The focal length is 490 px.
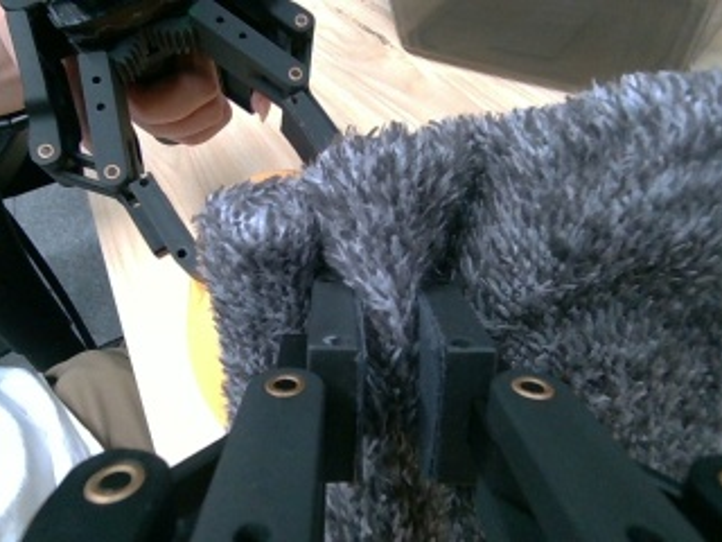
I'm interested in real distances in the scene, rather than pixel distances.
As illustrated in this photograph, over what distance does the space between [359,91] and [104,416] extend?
11.68 inches

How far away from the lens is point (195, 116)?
0.736 feet

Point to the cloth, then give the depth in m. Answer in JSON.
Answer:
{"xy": [576, 193], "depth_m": 0.087}

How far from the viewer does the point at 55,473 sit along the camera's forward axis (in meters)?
0.289

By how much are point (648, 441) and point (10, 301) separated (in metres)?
0.509

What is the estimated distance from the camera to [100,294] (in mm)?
1238

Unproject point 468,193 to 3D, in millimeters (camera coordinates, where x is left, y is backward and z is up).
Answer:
(-19, -89, 14)

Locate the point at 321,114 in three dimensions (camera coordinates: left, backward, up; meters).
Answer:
(0.014, -0.173, 0.055)

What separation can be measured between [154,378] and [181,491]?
208 mm

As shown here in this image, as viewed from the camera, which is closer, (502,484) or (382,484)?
(502,484)

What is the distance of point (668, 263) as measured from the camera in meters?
0.090

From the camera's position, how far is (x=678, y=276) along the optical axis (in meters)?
0.092

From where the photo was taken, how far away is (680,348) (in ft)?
0.321

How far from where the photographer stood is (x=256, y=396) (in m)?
0.063

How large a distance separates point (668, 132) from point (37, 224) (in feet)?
5.672

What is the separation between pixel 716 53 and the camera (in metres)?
0.315

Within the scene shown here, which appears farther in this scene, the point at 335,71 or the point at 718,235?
the point at 335,71

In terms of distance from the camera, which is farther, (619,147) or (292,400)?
(619,147)
